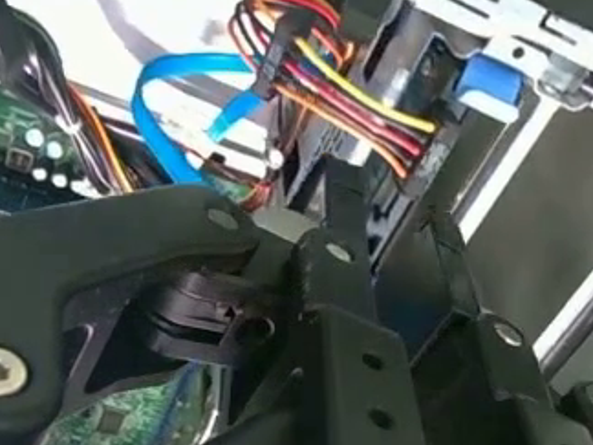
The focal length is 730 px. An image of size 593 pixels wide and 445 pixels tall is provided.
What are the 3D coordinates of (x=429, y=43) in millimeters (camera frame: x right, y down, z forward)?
(36, -48, 196)

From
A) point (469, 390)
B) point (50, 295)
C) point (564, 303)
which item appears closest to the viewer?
point (50, 295)

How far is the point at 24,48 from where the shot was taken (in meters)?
0.22

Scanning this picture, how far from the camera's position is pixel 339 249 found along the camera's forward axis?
0.12m

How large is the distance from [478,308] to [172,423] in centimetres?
31.5

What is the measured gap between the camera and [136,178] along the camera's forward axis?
0.994ft

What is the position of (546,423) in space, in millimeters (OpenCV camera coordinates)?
(33, 27, 93)

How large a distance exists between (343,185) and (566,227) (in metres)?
0.14

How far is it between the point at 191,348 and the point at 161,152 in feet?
0.30

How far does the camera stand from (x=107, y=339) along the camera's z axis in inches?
3.81

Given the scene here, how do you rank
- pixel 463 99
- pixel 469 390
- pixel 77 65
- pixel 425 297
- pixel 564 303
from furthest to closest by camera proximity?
1. pixel 77 65
2. pixel 564 303
3. pixel 463 99
4. pixel 425 297
5. pixel 469 390

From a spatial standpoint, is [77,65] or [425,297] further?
[77,65]

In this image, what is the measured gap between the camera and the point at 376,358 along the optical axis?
90mm

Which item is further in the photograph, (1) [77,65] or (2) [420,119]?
(1) [77,65]

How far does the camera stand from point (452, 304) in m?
0.12

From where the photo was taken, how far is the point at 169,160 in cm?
18.9

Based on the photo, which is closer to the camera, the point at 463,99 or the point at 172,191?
the point at 172,191

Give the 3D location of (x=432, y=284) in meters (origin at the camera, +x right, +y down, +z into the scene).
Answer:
(0.025, 0.012, 0.133)

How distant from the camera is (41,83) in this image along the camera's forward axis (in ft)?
0.87

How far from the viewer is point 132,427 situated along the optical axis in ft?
1.48

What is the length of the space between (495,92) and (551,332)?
0.267 feet
